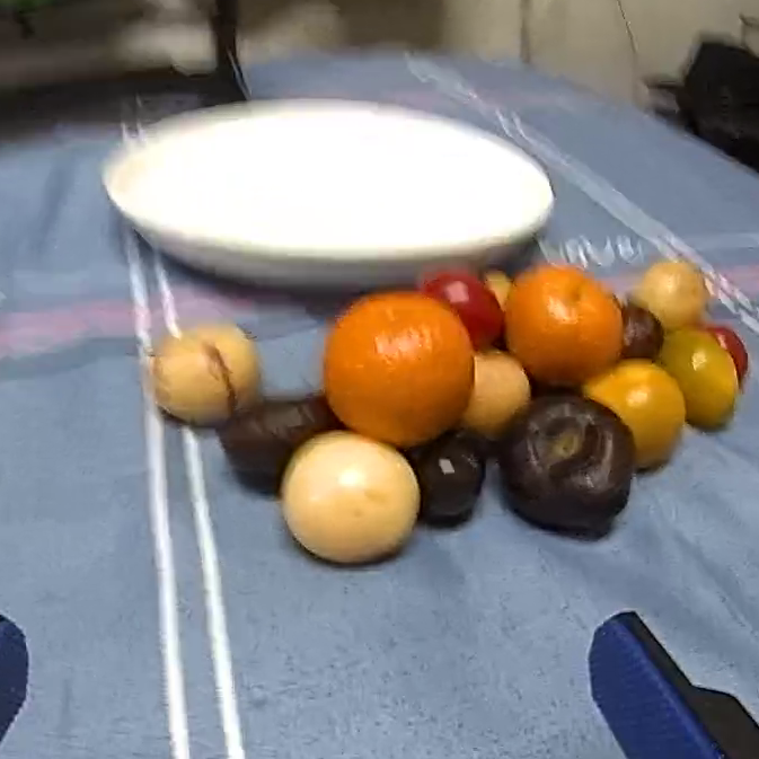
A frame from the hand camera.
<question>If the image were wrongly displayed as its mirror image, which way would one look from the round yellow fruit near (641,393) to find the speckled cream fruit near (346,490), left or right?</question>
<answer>right</answer>
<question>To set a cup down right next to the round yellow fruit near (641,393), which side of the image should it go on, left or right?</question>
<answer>right</answer>
